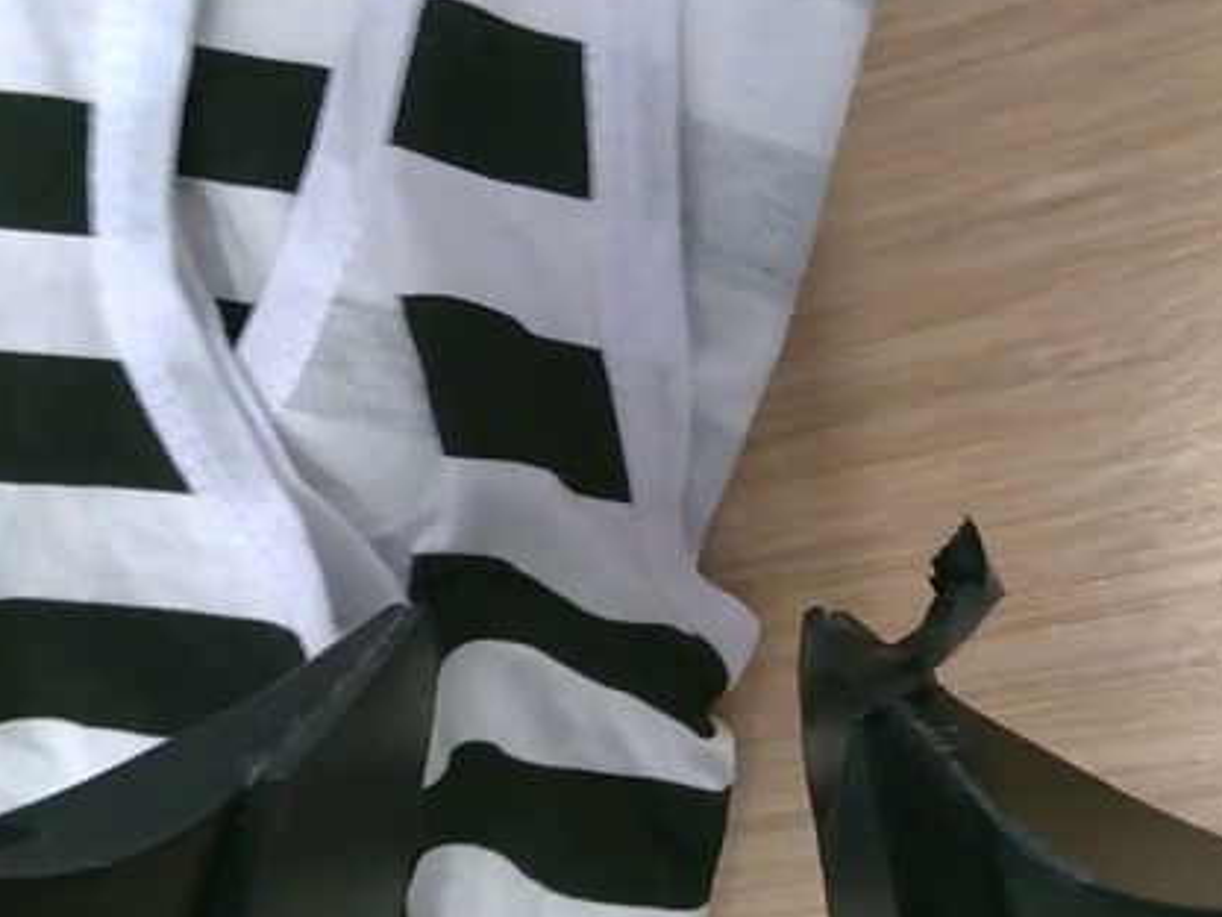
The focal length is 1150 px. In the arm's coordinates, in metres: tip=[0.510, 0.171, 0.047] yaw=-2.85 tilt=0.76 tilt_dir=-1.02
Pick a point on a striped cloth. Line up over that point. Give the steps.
Striped cloth: at (324, 186)
Where the gripper would land: (630, 620)
Offset right in the image: about -0.046 m
Offset up in the image: about 0.060 m
Image right, in the arm's axes = (cos(yaw), sin(yaw)) = (cos(-2.85), sin(-2.85)) = (-0.958, -0.287)
Image up, in the arm's axes = (-sin(yaw), cos(yaw)) = (0.287, -0.958)
Move = offset right * image right + offset up * image up = -0.046 * (-0.958, -0.287) + 0.060 * (0.287, -0.958) = (0.061, -0.044) m
Goal = tip + move = (0.510, 0.171) + (0.061, -0.044) = (0.571, 0.127) m
Length of the move = sqrt(0.061^2 + (-0.044)^2) = 0.075 m
Lined up before moving (within 0.02 m)? 0.075 >= 0.02, so no
